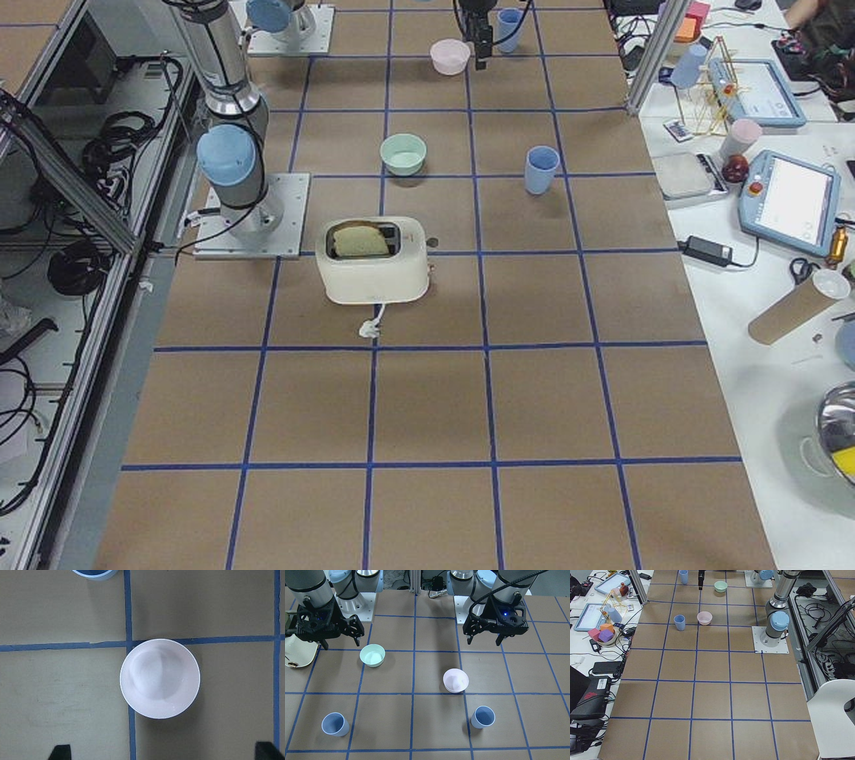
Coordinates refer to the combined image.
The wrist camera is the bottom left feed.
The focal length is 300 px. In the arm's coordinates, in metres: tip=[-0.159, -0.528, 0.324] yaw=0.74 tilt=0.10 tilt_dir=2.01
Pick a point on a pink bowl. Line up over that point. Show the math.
Pink bowl: at (160, 678)
Going straight down, the gripper lands at: (141, 673)
Error right in the picture ≈ 0.031 m
Error up in the picture ≈ -0.008 m
Picture right, in the arm's axes = (cos(yaw), sin(yaw)) = (cos(0.74), sin(0.74)) = (0.738, 0.674)
Picture up, in the arm's axes = (-sin(yaw), cos(yaw)) = (-0.674, 0.738)
Move = error right × picture right + error up × picture up = 0.031 × (0.738, 0.674) + (-0.008) × (-0.674, 0.738) = (0.028, 0.015) m
Goal = tip + move = (-0.159, -0.528) + (0.028, 0.015) = (-0.131, -0.513) m
Distance to move = √(0.028² + 0.015²) = 0.032 m
Lined up to begin with (within 0.02 m)? 0.032 ≥ 0.02, so no
